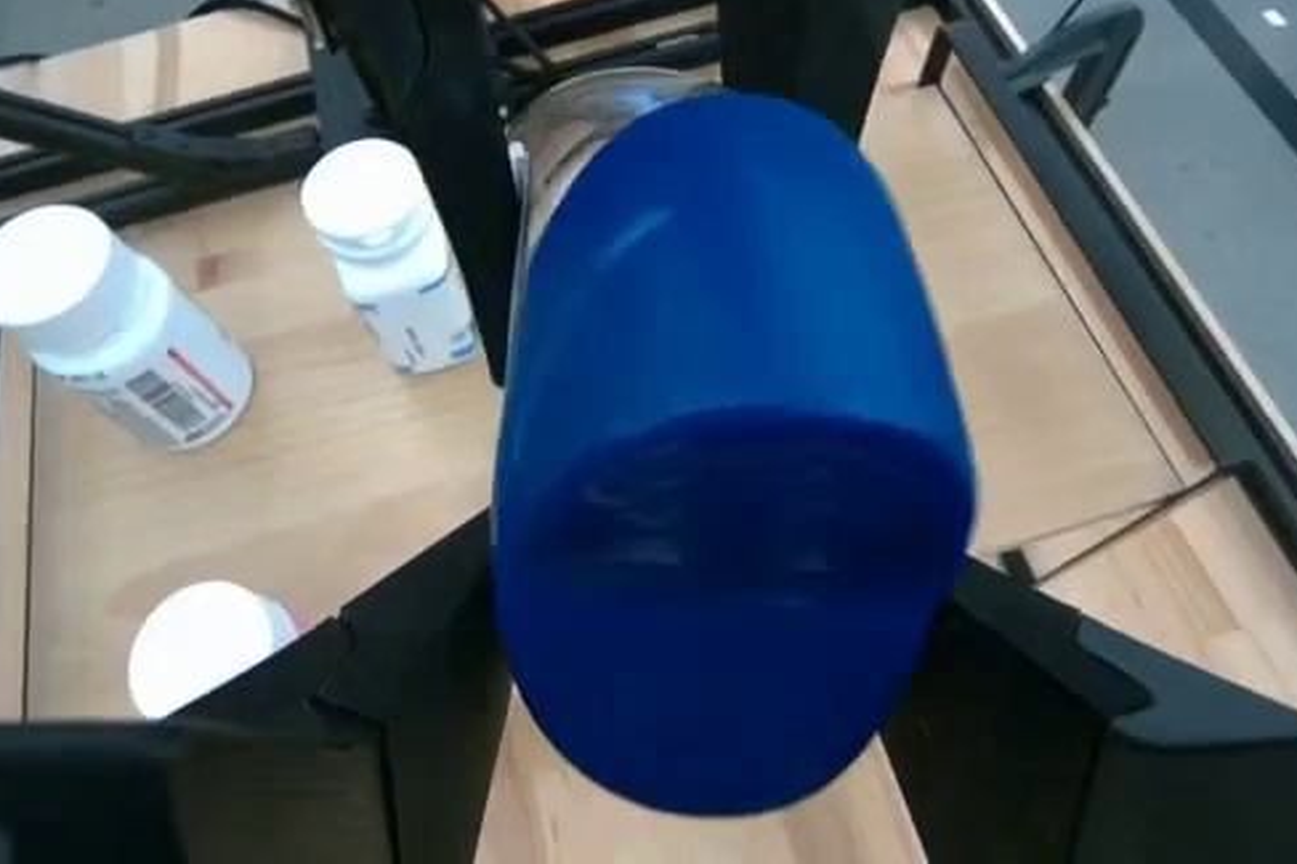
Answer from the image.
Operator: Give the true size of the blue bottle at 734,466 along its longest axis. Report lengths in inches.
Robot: 2.8 in.
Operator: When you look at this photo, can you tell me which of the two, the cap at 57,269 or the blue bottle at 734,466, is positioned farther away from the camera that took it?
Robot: The cap.
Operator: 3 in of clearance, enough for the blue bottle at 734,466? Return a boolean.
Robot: True
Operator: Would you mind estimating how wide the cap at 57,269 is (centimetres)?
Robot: 4.4 cm.
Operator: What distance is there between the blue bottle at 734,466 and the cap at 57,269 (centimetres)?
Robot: 26.8 cm.
